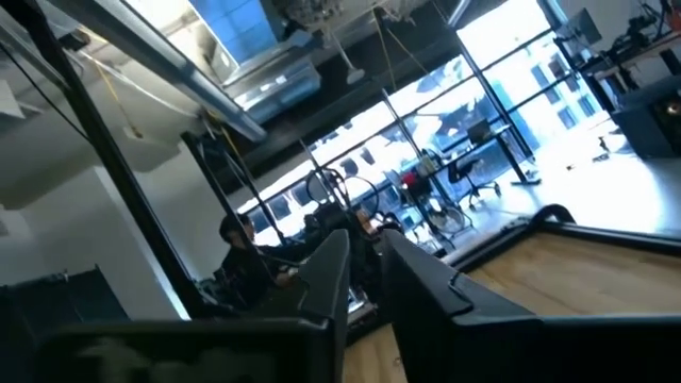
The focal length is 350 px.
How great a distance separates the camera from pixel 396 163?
4.700 m

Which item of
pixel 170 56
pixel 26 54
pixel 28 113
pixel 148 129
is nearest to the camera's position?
pixel 26 54

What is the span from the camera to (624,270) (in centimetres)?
46.7

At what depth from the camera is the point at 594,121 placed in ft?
14.067

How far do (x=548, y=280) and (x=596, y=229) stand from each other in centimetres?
13.8

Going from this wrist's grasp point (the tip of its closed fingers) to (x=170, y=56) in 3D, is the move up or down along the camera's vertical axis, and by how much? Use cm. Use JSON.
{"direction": "up", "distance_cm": 83.4}

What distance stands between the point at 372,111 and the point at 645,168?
2.943 m

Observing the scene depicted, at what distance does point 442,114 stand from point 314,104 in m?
1.726

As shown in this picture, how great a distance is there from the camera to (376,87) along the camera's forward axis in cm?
468.8

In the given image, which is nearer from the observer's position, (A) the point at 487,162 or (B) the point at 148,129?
(B) the point at 148,129

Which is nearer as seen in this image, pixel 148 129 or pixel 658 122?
pixel 658 122

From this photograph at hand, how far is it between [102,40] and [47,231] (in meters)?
2.007

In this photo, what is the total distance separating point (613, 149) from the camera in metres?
3.535

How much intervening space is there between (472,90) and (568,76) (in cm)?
117.0

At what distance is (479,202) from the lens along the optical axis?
445.2 cm

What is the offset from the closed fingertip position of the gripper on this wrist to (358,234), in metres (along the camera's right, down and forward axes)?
(0.023, 0.060, 0.501)

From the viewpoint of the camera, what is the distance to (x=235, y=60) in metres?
3.014

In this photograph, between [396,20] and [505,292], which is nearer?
[505,292]

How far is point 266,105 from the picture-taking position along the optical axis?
15.242 feet

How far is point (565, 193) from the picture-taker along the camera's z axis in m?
3.335

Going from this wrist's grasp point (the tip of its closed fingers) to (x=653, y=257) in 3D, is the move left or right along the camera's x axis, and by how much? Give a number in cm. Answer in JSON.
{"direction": "right", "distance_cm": 41.0}

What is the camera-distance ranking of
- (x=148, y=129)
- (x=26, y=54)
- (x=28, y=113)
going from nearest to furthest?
1. (x=26, y=54)
2. (x=28, y=113)
3. (x=148, y=129)

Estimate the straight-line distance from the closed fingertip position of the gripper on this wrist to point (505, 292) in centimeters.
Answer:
57.5

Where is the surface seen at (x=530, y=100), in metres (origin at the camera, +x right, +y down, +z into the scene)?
(2.471, -1.155, 4.452)

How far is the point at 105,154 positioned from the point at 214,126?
412.7 cm

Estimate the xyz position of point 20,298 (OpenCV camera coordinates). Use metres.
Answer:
(-2.472, 0.843, 2.670)

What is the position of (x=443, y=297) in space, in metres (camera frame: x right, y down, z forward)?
(0.020, 0.021, 0.067)
